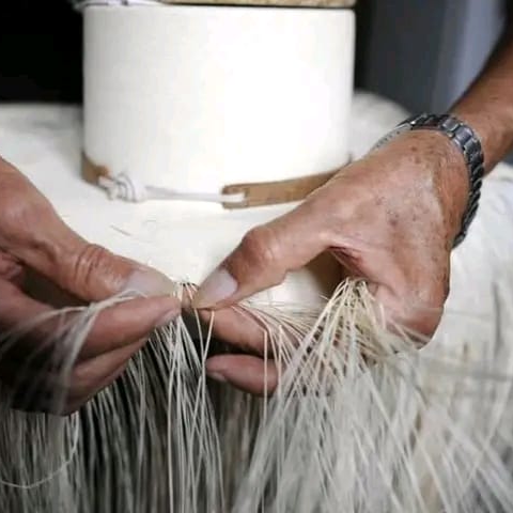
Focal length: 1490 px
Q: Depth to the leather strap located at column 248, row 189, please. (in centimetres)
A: Looks like 75.4 cm.
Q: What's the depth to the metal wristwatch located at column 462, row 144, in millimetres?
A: The depth is 756 mm.
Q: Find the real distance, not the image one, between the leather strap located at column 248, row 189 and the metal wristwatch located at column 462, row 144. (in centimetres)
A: Around 11.1 cm, point to point.
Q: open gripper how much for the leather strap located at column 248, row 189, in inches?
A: That'd be about 0.5 in.
